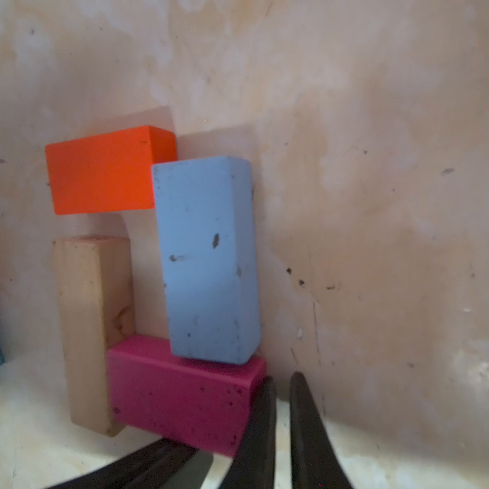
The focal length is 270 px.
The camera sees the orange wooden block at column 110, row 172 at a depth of 10 cm.
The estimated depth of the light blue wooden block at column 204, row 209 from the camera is 8 cm.
